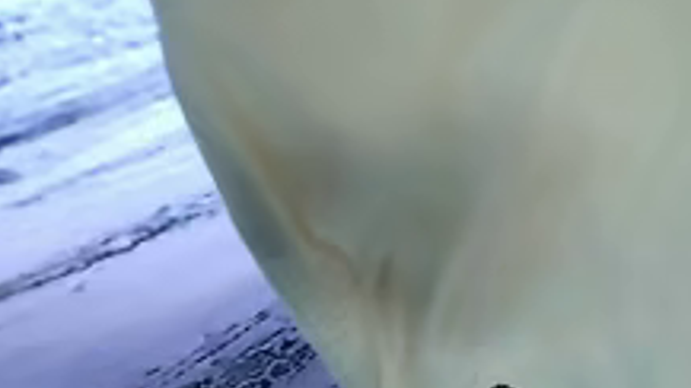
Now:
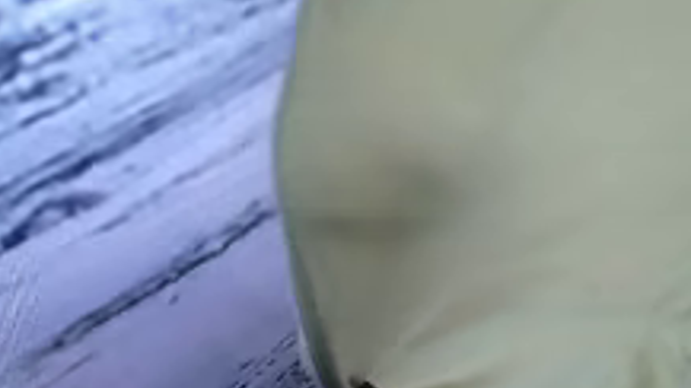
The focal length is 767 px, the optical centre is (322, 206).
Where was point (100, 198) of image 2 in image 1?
[14, 176]
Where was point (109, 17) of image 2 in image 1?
[31, 23]
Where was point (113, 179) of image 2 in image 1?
[28, 161]
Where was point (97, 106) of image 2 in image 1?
[17, 94]
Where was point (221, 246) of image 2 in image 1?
[129, 244]
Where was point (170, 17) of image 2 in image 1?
[86, 27]
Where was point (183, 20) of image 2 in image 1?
[98, 31]
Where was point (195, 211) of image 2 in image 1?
[108, 204]
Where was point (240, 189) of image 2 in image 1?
[152, 191]
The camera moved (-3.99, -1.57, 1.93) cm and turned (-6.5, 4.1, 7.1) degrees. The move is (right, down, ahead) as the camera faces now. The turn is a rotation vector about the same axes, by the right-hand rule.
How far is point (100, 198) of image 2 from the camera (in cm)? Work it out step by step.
In image 1: (14, 176)
Lens distortion: small
Without the rotation = (14, 176) rotated by (6.5, -4.1, -7.1) degrees = (-61, 129)
Disparity in x = -61 - 100 = -161 px
Pixels from centre = -61 - 322 = -383 px
Depth = (focal length * move right - pixels from centre * move ahead) / disparity = (767 * (-3.99) - (-383) * 1.93) / (-161) = (-3060.33 - (-739.19)) / (-161) = -2321.14 / (-161) = 14.4 cm
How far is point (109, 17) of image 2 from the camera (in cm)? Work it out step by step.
In image 1: (31, 23)
Lens distortion: small
Without the rotation = (31, 23) rotated by (6.5, -4.1, -7.1) degrees = (-72, -35)
Disparity in x = -72 - 109 = -181 px
Pixels from centre = -72 - 322 = -394 px
Depth = (focal length * move right - pixels from centre * move ahead) / disparity = (767 * (-3.99) - (-394) * 1.93) / (-181) = (-3060.33 - (-760.42)) / (-181) = -2299.91 / (-181) = 12.7 cm
